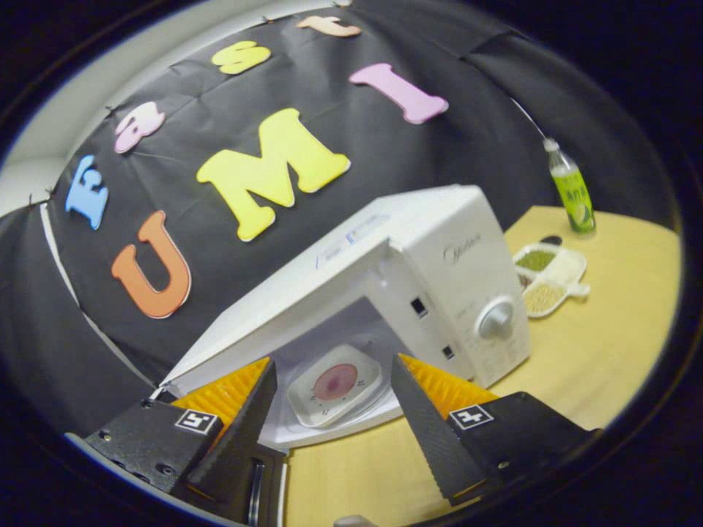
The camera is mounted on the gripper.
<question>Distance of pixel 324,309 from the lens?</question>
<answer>Looks like 7.2 inches.</answer>
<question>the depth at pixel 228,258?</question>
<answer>23.8 inches, roughly.</answer>
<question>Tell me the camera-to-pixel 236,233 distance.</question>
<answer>About 23.7 inches.</answer>
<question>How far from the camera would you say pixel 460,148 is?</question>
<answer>The camera is 25.6 inches from pixel 460,148.</answer>
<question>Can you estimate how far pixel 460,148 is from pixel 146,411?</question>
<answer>About 35.2 inches apart.</answer>
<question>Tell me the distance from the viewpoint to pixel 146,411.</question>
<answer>1.8 inches.</answer>
